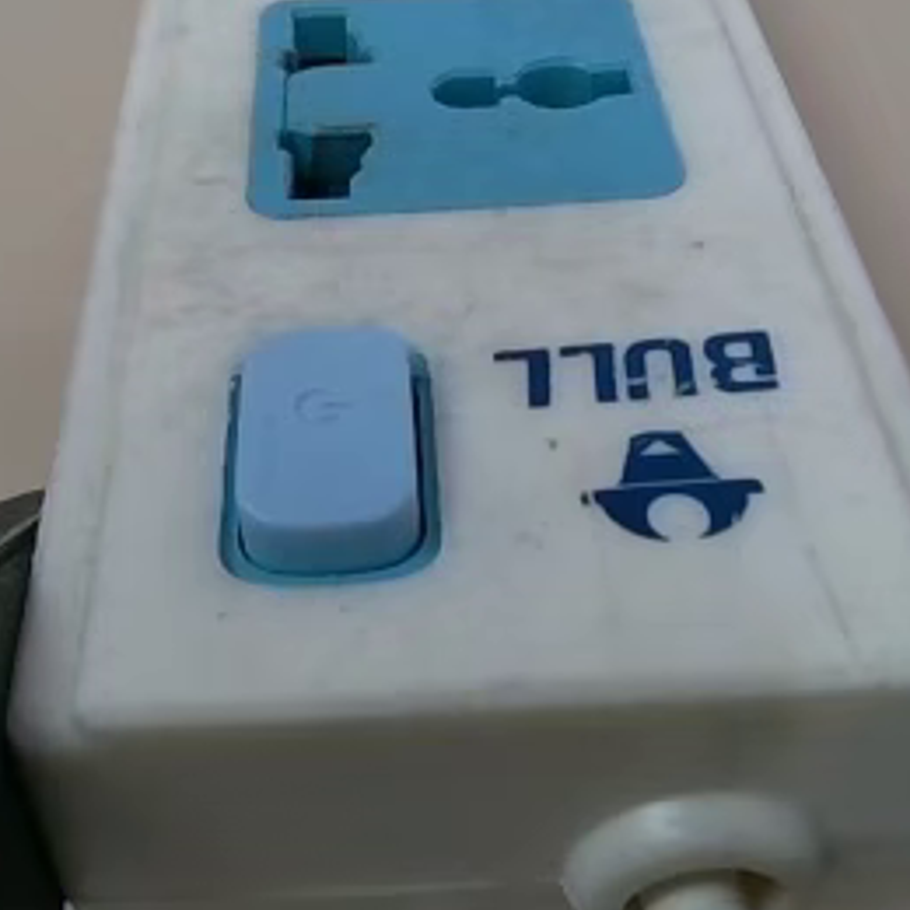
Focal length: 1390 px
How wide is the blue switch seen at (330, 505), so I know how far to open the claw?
1.1 centimeters

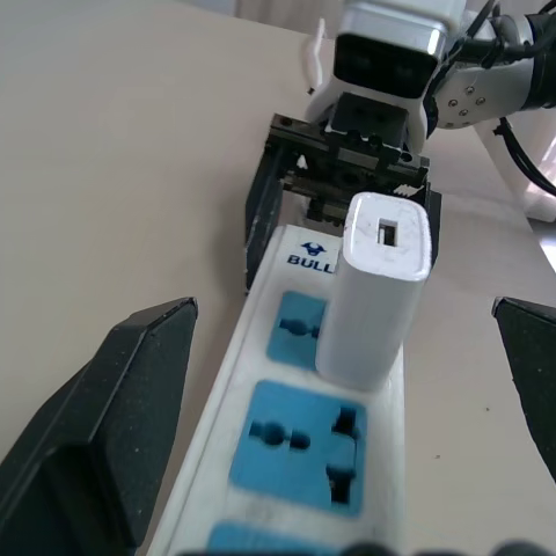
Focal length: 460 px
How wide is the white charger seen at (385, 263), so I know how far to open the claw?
2.2 centimeters

